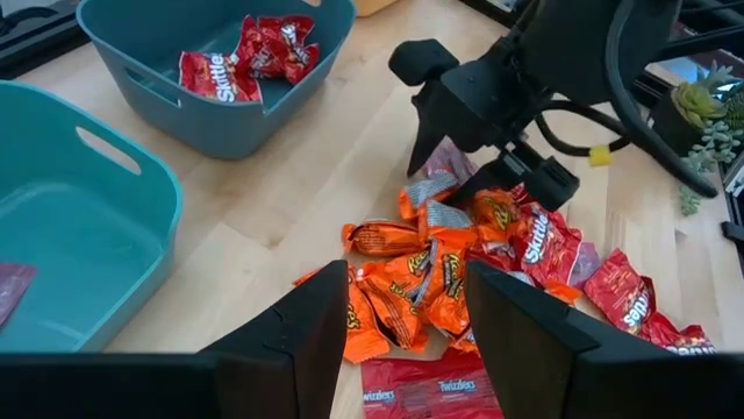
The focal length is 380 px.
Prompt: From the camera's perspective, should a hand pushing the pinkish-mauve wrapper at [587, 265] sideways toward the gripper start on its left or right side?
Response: Right.

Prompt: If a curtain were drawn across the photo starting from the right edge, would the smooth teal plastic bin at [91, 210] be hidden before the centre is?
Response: No.

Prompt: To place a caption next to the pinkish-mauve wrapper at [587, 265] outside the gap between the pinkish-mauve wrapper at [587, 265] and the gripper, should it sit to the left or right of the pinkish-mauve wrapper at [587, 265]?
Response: Right.

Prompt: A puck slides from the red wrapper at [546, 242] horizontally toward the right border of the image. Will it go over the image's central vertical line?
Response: No.

